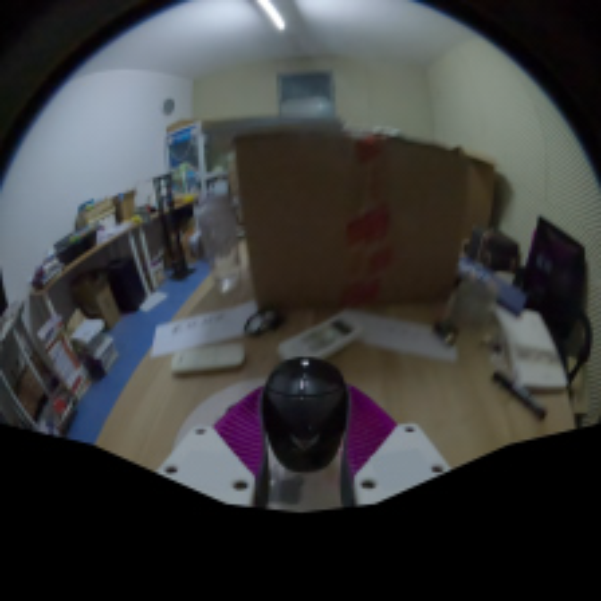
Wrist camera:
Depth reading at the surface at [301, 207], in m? 0.339
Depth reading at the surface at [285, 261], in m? 0.389
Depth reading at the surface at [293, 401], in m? 0.117
